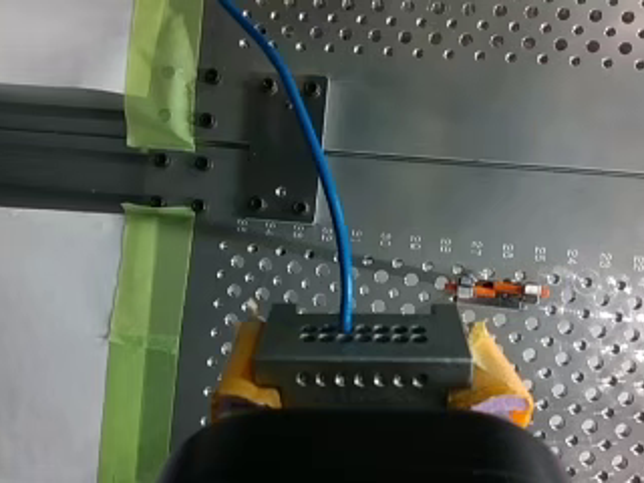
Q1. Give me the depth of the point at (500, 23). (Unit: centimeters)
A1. 39.7 centimeters

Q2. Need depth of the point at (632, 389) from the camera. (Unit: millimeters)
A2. 369 millimeters

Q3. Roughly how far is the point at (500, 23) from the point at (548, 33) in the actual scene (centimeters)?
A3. 3.2 centimeters

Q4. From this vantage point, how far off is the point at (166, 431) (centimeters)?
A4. 42.2 centimeters

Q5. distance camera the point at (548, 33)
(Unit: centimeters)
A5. 39.1 centimeters

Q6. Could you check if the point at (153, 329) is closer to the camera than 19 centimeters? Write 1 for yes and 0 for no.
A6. 0

